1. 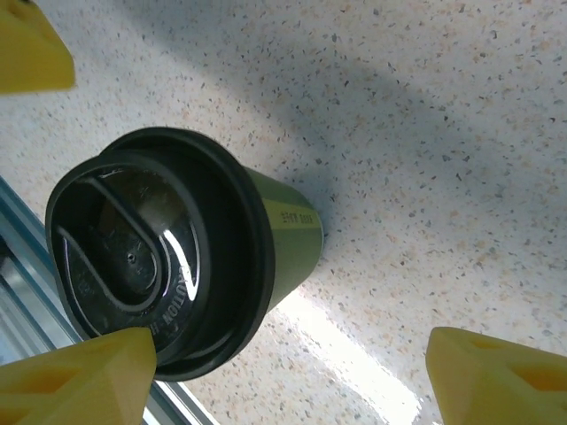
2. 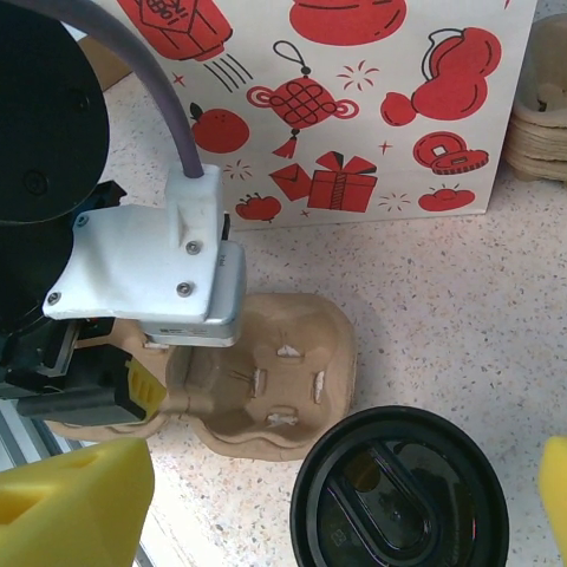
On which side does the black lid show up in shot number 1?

left

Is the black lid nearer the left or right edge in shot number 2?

right

